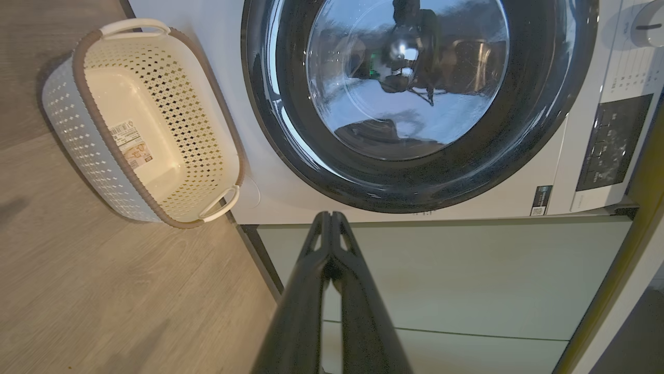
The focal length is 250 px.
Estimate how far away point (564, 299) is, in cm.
52.4
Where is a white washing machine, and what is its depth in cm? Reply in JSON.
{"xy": [427, 109], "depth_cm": 41.7}
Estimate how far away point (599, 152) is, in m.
0.371
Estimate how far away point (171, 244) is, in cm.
51.8
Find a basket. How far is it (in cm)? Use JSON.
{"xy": [132, 99], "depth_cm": 46.1}
